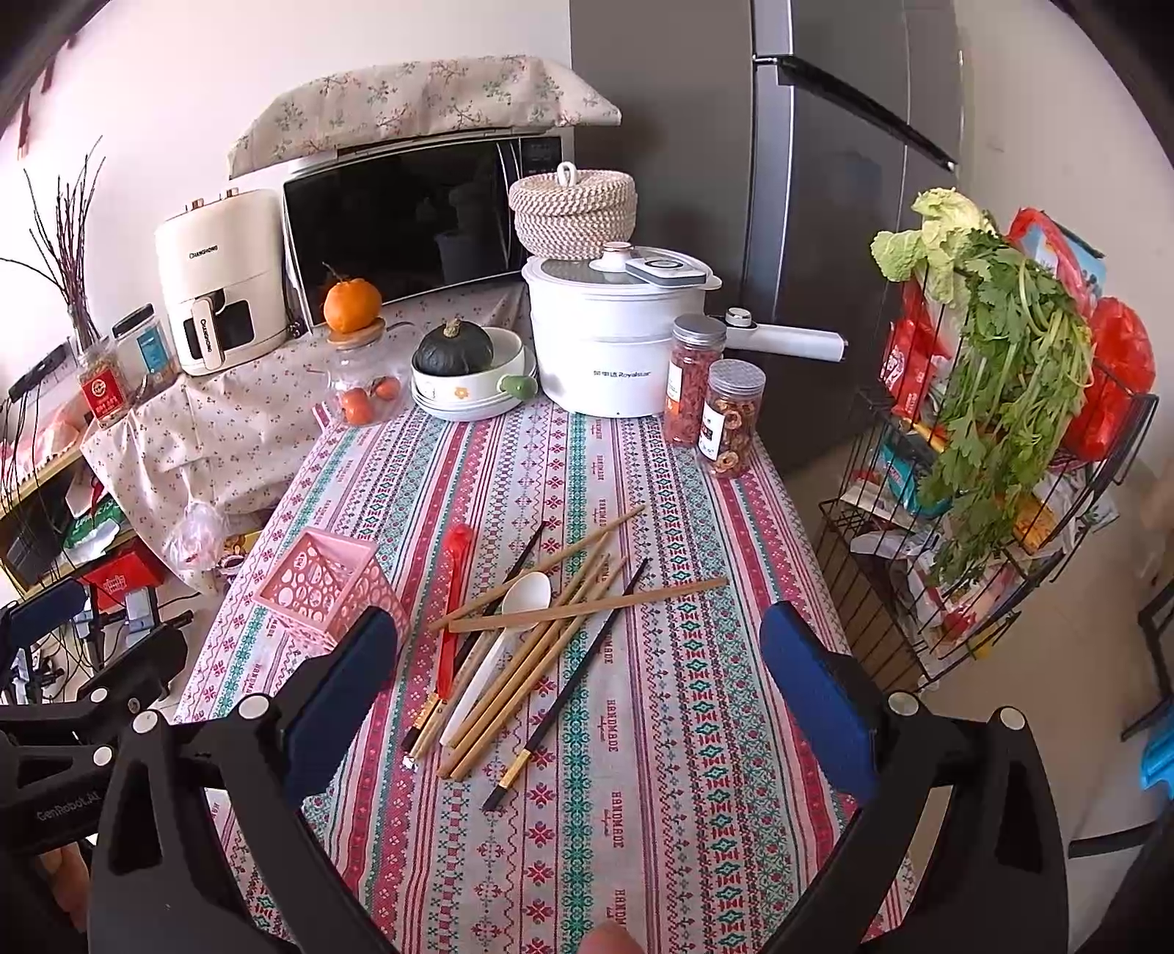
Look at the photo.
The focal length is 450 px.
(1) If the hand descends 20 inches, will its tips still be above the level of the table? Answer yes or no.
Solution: no
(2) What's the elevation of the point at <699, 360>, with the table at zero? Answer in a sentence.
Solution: Measured up from the table, the point at <699, 360> is at 4.5 inches.
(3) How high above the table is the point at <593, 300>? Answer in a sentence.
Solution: The point at <593, 300> is 6.6 inches above the table.
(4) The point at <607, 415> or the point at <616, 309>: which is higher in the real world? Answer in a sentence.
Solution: The one that's higher is the point at <616, 309>.
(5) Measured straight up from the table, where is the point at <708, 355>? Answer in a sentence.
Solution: Relative to the table, the height of the point at <708, 355> is 4.8 inches.
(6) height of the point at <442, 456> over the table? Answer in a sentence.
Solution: The point at <442, 456> is 0.0 inches above the table.
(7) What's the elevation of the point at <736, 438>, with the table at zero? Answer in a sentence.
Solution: Relative to the table, the height of the point at <736, 438> is 2.1 inches.
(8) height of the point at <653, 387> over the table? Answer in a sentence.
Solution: Relative to the table, the height of the point at <653, 387> is 2.2 inches.
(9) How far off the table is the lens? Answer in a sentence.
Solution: The lens's height over the table is 12.4 inches.
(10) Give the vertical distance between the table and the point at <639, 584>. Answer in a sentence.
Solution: Relative to the table, the height of the point at <639, 584> is 0.0 inches.
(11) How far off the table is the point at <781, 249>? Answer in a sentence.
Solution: Relative to the table, the height of the point at <781, 249> is 8.2 inches.
